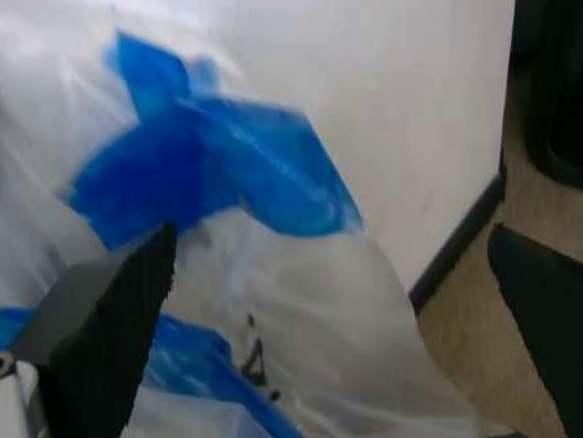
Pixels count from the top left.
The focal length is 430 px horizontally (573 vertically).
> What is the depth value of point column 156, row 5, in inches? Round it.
approximately 10 inches
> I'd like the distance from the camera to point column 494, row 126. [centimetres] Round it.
approximately 61 centimetres
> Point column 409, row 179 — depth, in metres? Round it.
approximately 0.51 metres
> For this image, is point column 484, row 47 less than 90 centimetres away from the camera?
yes
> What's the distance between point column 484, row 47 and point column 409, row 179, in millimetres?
approximately 149 millimetres
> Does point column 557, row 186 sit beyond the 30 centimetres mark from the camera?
yes
